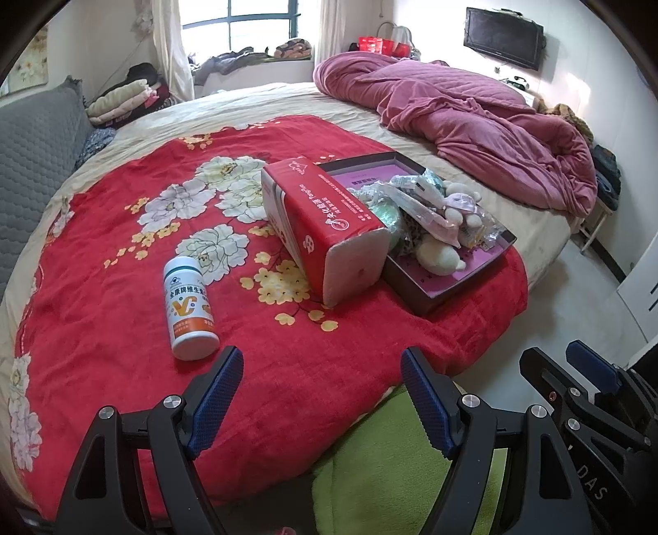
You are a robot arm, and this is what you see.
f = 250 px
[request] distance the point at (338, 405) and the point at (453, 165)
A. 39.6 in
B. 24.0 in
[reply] B
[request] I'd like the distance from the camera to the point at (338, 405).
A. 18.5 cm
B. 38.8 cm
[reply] A
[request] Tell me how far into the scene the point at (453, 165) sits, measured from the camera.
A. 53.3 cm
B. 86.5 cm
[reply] A
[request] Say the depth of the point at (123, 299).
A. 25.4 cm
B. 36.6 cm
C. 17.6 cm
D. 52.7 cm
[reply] A
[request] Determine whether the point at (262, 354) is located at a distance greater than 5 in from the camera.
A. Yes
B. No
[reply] A
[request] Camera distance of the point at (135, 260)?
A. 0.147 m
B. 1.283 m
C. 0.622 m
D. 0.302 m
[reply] D
